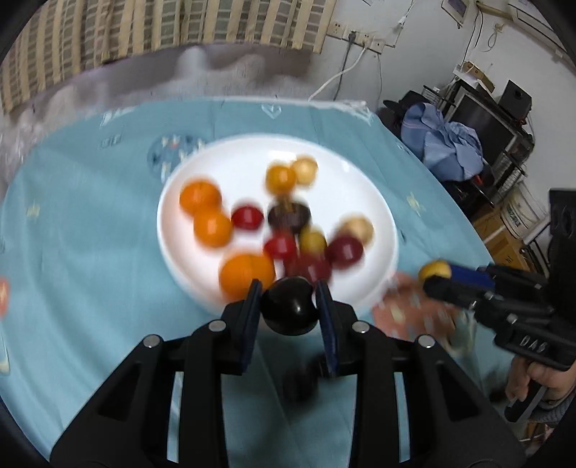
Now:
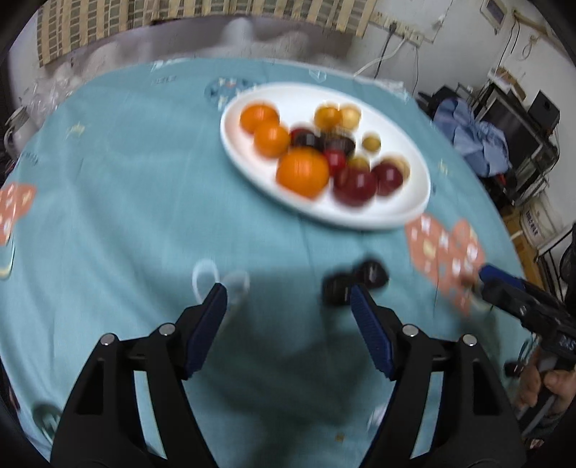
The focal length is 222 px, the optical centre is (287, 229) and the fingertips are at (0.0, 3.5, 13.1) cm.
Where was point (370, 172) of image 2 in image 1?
[323, 256]
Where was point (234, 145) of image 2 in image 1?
[174, 242]
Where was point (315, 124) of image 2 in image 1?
[265, 190]
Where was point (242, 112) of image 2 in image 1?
[180, 192]
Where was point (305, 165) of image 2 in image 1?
[245, 273]
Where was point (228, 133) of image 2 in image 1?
[164, 229]
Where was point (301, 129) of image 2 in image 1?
[245, 207]
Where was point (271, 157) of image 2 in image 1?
[215, 248]
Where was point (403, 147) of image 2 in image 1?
[365, 199]
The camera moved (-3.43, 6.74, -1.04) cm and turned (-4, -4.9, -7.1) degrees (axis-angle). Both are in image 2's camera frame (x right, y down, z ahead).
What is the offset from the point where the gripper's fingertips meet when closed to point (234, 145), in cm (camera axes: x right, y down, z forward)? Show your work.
Match in image 1: (174, 242)
Lens distortion: too large to triangulate
Depth ≈ 19.9 cm
Right of the camera ≈ -5.1 cm
Down from the camera ≈ -8.1 cm
Offset = (right, down, depth) − fingertips = (-5.1, -8.1, 19.9) − (0.0, 3.5, 13.1) = (-5.1, -11.6, 6.8) cm
Between the fingers? no
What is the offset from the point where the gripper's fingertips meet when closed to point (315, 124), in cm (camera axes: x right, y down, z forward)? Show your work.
Match in image 1: (265, 190)
Lens distortion: too large to triangulate
Depth ≈ 26.6 cm
Right of the camera ≈ 3.6 cm
Down from the camera ≈ -13.7 cm
Offset = (right, down, depth) − fingertips = (3.6, -13.7, 26.6) − (0.0, 3.5, 13.1) = (3.6, -17.2, 13.5) cm
Between the fingers? no
